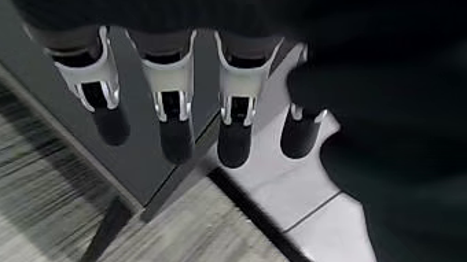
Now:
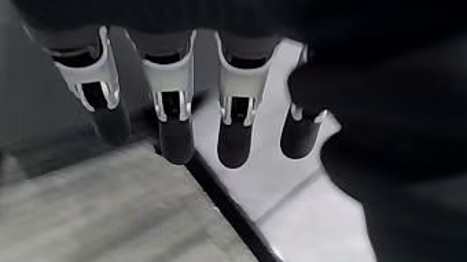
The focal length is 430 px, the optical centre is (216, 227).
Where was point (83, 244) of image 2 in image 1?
out of view
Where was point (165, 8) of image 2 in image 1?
on the gripper
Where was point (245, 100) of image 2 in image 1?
on the gripper
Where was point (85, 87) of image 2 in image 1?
on the gripper
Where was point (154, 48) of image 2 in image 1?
on the gripper
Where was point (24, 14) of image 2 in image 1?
on the gripper
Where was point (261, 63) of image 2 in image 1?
on the gripper
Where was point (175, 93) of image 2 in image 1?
on the gripper
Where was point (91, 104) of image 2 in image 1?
on the gripper
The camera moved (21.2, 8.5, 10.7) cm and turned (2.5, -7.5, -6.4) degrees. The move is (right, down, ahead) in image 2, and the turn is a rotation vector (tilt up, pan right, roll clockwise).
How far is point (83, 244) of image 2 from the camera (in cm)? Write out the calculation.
Match in image 1: out of view, so can't triangulate
Estimated depth ≈ 70.3 cm
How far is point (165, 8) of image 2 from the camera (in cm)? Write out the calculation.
Match in image 1: it moves with the camera, so can't triangulate
Estimated depth ≈ 7.5 cm
